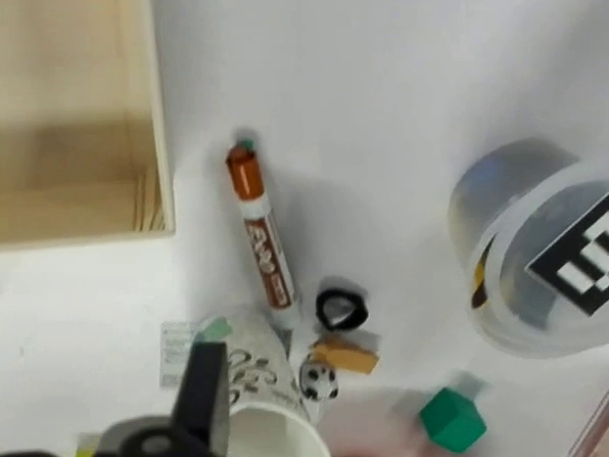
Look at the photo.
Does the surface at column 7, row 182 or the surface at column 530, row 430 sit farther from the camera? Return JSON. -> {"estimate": "surface at column 530, row 430"}
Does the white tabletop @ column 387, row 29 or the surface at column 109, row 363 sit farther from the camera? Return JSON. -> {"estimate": "surface at column 109, row 363"}
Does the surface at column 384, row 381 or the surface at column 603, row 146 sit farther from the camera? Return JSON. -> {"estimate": "surface at column 384, row 381"}
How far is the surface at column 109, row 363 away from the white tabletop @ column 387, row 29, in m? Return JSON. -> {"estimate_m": 0.275}
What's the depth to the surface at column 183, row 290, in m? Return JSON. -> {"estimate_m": 0.472}
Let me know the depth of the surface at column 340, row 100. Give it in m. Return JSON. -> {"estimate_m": 0.419}
